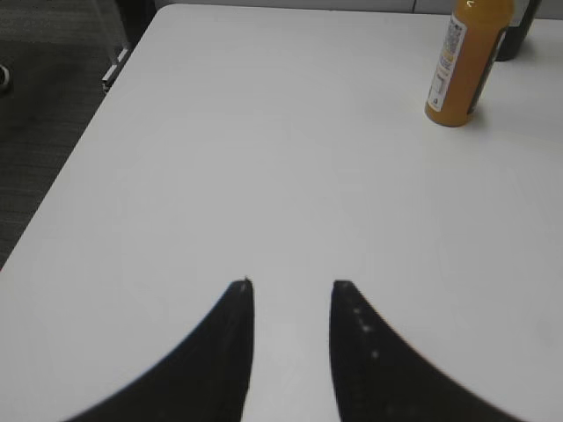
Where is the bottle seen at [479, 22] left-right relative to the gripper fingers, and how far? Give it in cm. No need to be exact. 18 centimetres to the right, approximately.
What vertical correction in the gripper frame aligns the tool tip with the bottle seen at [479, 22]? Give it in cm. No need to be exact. It's 8 centimetres up.
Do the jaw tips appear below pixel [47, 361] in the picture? No.
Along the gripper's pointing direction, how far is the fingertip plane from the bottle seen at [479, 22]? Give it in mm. 337 millimetres along the approach axis.
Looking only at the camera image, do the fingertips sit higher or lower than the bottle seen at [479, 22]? The fingertips are lower in the camera image.
